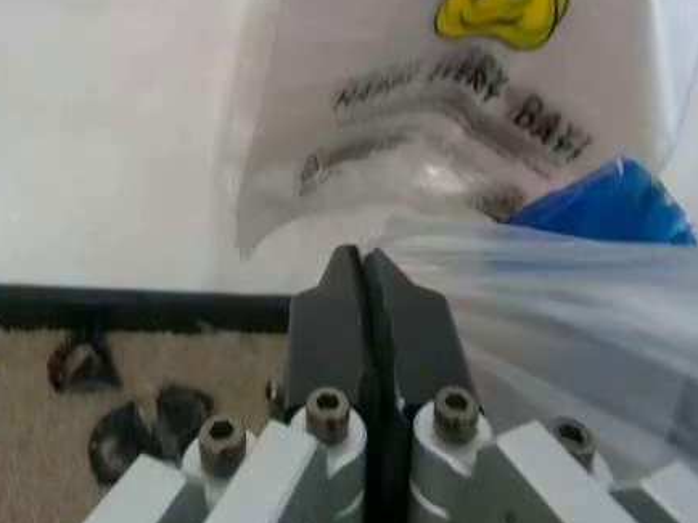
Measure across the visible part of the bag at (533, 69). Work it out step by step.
Actual size: about 29.4 cm
Opposite edges: (243, 69), (693, 69)
Apparent size = 693 - 243 = 450 px
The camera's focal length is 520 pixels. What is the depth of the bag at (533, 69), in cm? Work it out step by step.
Depth = focal length * actual size / apparent size = 520 * 29.4 / 450 = 34.0 cm
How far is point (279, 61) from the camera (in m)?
0.289
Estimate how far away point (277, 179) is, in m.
0.369
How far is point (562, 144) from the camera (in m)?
0.385
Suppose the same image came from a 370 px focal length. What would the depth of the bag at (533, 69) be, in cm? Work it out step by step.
Depth = focal length * actual size / apparent size = 370 * 29.4 / 450 = 24.2 cm
